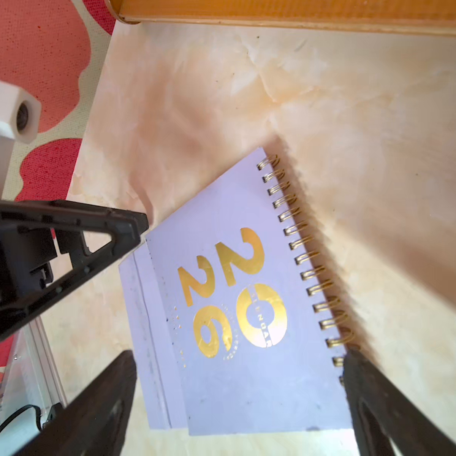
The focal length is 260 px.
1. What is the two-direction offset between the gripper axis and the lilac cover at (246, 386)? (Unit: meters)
Right 0.005 m, down 0.076 m.
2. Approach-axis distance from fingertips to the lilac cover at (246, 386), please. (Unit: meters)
0.041 m.
